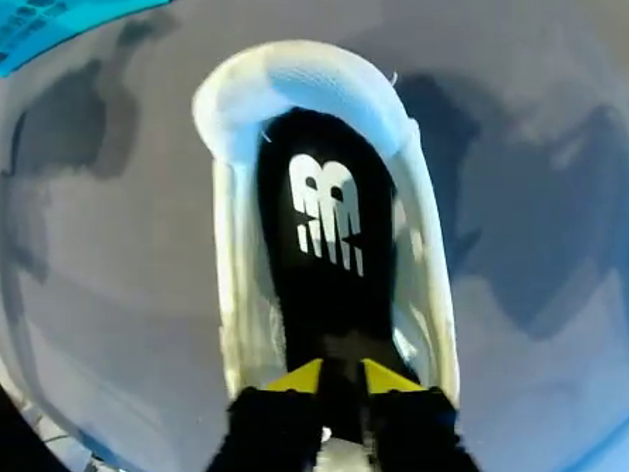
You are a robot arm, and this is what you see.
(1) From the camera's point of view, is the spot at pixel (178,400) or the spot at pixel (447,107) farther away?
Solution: The spot at pixel (178,400).
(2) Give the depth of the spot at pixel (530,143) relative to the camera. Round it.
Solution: About 14 cm.
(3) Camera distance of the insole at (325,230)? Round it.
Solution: About 13 cm.
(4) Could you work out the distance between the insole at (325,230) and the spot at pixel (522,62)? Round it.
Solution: About 17 cm.
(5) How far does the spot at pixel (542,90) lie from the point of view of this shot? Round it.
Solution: About 13 cm.
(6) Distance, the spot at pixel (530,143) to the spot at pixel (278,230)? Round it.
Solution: About 16 cm.
